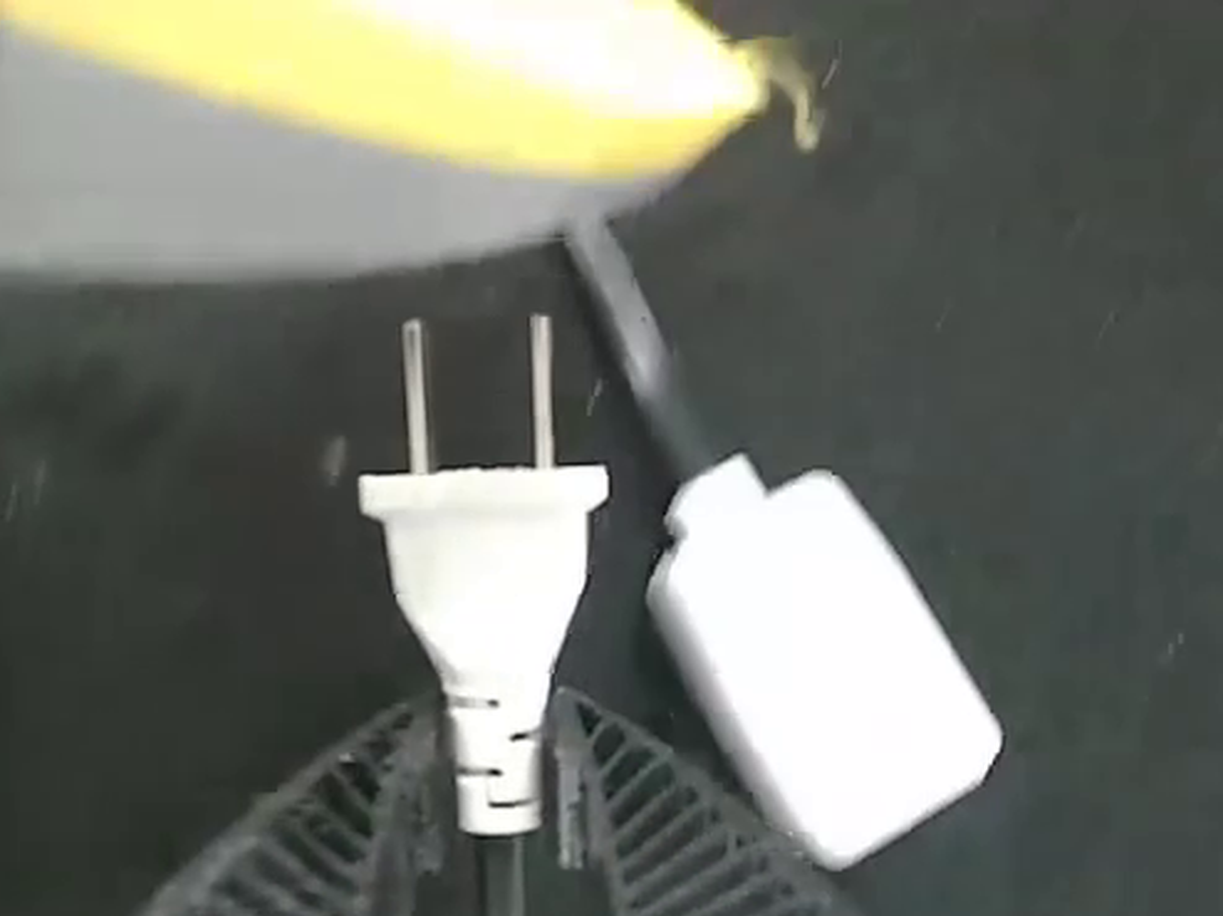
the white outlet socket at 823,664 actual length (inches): 2.3
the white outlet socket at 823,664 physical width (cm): 3.5
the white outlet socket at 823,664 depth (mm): 153
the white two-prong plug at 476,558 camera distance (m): 0.111
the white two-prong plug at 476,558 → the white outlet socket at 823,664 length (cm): 6.2
